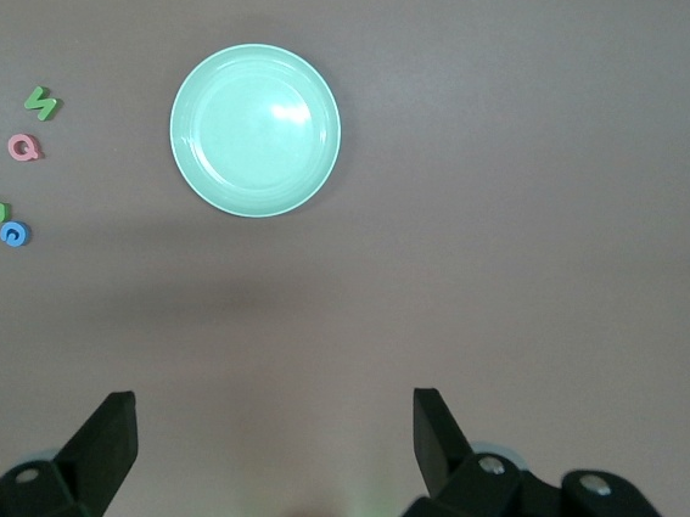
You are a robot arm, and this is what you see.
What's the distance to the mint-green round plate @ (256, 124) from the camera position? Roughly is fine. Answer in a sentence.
From the lens, the mint-green round plate @ (256, 124) is about 0.57 meters away.
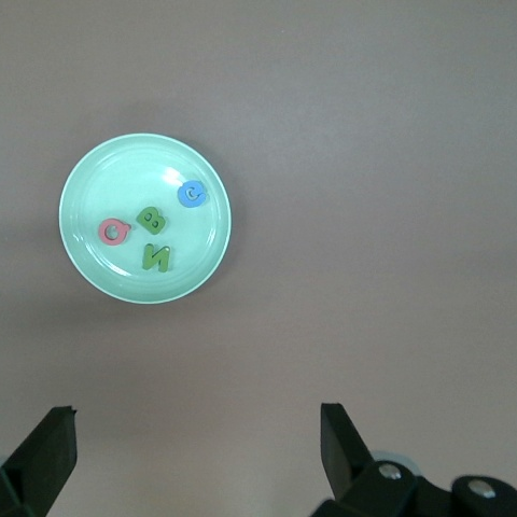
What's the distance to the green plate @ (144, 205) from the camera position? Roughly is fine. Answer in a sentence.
From the lens, the green plate @ (144, 205) is about 0.50 meters away.
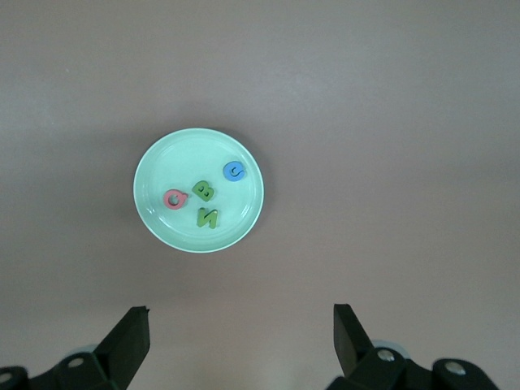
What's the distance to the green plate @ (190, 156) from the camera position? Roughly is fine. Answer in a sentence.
From the lens, the green plate @ (190, 156) is about 0.49 meters away.
